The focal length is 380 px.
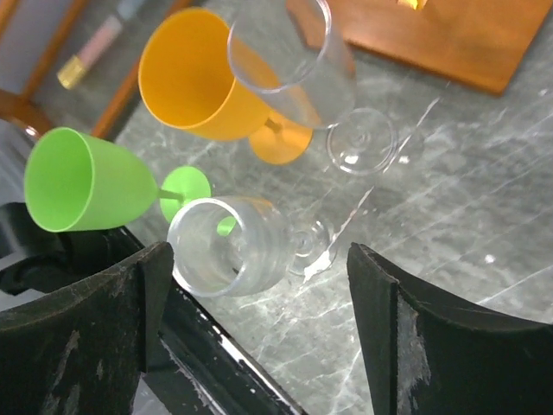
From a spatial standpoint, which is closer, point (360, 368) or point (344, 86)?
point (344, 86)

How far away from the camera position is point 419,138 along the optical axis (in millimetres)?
346

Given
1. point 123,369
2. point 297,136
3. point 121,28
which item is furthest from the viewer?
point 121,28

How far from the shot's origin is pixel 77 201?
1.102 feet

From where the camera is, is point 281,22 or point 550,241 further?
point 550,241

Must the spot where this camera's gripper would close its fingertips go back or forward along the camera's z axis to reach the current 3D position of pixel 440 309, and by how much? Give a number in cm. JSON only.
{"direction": "back", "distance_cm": 7.0}

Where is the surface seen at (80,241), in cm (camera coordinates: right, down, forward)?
(-22.6, 3.9, 42.9)

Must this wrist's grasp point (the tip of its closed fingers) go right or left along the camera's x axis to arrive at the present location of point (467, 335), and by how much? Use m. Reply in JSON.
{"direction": "right", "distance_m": 0.037}

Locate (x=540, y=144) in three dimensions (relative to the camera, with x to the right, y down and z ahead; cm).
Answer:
(21.8, -5.2, 30.8)

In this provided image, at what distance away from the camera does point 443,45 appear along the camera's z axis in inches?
12.76

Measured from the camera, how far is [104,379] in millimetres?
91

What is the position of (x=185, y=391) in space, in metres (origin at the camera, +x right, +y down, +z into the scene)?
(-0.103, 0.208, 0.422)

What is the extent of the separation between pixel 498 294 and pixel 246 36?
0.930 ft

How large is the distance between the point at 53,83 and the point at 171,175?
26.4cm

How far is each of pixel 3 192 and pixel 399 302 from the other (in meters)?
0.68

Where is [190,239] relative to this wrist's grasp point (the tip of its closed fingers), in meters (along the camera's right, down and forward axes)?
(-0.048, 0.003, 0.092)

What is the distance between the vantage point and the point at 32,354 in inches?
2.51

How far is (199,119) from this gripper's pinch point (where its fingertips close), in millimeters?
180

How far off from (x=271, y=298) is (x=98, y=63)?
0.39 m

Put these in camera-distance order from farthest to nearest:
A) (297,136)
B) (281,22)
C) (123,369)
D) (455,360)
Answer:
(297,136) > (281,22) > (123,369) > (455,360)

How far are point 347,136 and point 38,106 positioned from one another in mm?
475

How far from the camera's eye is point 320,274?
37.3 cm

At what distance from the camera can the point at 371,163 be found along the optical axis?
14.24 inches

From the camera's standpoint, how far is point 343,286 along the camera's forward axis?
1.195 feet

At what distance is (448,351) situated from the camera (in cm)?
6.5

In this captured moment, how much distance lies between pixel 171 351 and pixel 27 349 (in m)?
0.41

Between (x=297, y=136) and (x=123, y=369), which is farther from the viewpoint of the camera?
(x=297, y=136)
